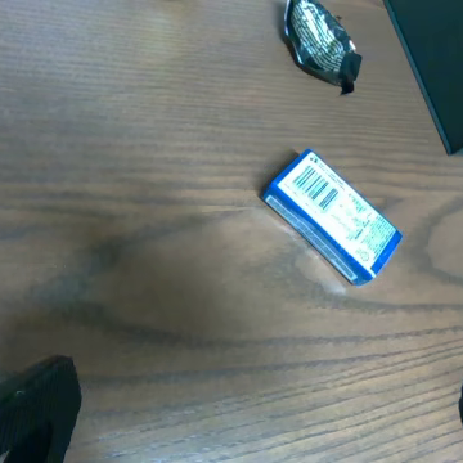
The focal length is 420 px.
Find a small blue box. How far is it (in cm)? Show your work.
Location: (310, 197)
Edge pixels: (285, 171), (384, 265)
Size in the image = √((384 - 285)² + (265 - 171)²) = 137 px
Physical size ≈ 7.5 cm
Distance from the camera = focal length · physical size / size in the image = 420 · 7.5 / 137 = 23.0 cm
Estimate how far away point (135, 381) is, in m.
0.186
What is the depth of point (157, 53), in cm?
25.8
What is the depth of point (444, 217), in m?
0.291
